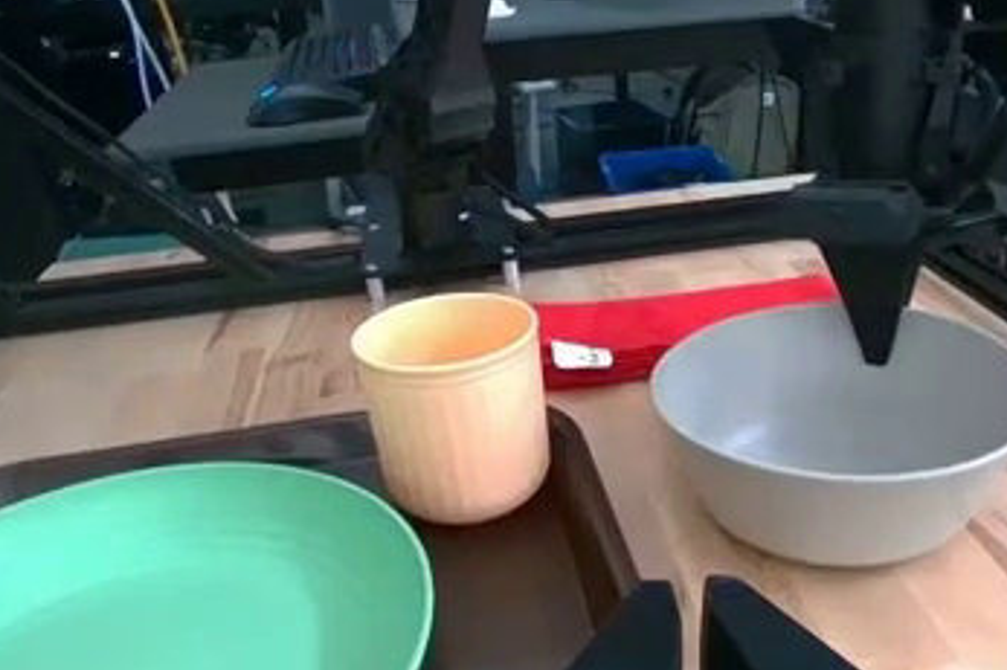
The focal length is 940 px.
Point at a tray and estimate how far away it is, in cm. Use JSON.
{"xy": [532, 569], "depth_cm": 42.1}
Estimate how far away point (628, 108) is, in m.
3.53
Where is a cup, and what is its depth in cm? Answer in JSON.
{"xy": [442, 410], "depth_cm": 41.0}
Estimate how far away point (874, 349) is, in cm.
48.7
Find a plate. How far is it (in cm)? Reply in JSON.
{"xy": [132, 654], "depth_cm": 38.3}
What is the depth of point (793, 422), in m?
0.50
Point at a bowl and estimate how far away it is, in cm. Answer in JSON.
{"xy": [932, 419], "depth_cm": 48.1}
